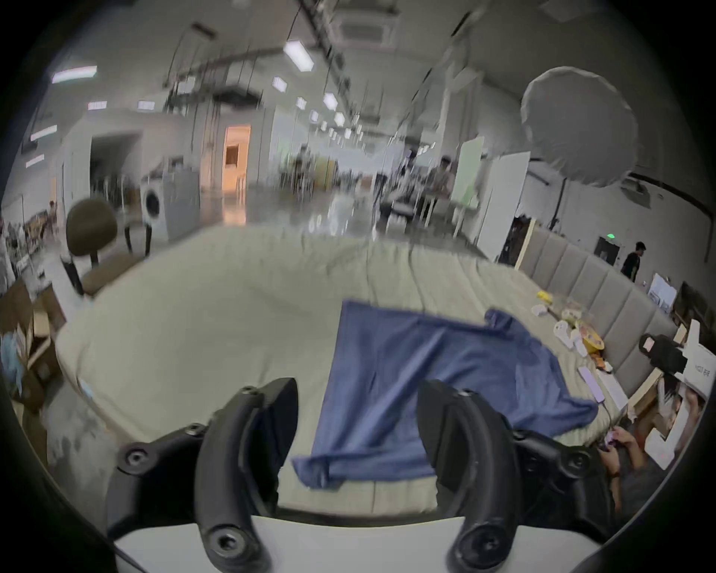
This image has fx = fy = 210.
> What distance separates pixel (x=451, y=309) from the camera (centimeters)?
It's roughly 62.3 cm from the lens.
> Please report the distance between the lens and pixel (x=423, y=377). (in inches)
Looks like 14.8 in.
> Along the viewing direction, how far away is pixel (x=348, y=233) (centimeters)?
Roughly 301.7 cm from the viewpoint.
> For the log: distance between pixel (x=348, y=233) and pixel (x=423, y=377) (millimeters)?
I get 2822 mm.
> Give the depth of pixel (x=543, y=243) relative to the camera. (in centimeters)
95.3 cm from the camera.
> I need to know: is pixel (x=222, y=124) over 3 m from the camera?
Yes.
